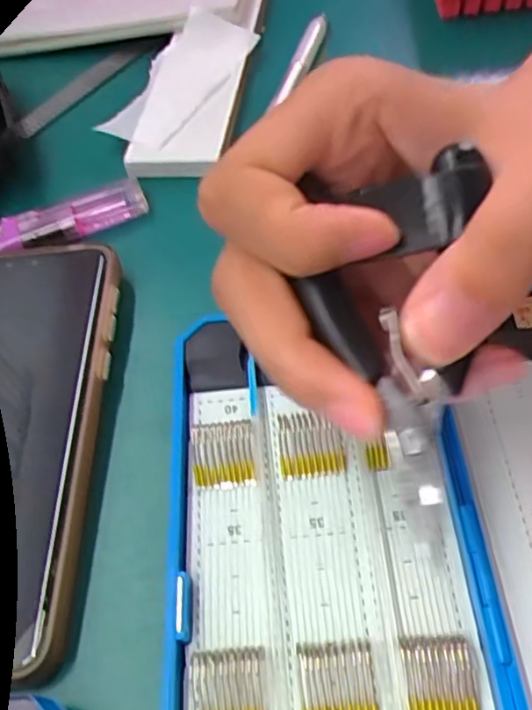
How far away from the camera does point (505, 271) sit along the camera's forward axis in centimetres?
12.5

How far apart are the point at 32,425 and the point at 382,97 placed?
902 millimetres

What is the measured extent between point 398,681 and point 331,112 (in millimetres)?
146

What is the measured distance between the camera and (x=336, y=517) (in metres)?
0.184

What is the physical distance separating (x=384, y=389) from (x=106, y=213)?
191mm

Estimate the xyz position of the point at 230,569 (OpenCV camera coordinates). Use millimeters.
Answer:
(-11, 64, 179)

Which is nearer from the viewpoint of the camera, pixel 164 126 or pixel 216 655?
pixel 216 655

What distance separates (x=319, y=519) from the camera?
0.605 feet

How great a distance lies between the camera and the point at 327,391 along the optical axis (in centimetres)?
13.7

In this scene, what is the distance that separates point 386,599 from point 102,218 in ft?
0.682

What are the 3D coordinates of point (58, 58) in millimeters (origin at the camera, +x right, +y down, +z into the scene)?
(-134, -192, 397)

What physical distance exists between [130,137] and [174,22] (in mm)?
101

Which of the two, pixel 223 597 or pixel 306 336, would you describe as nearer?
pixel 306 336

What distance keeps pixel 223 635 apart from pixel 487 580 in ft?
0.244

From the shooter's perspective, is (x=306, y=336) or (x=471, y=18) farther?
(x=471, y=18)

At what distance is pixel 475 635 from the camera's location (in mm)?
161

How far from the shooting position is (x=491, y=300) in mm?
125

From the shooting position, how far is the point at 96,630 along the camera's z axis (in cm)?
17.9

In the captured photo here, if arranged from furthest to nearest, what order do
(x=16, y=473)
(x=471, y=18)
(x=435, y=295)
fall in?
1. (x=16, y=473)
2. (x=471, y=18)
3. (x=435, y=295)

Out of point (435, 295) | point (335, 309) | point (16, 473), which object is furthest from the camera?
point (16, 473)

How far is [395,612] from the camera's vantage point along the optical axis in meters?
0.168

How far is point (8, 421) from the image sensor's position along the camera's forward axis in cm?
92.6

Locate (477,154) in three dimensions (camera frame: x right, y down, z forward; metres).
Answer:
(0.051, -0.048, 0.147)
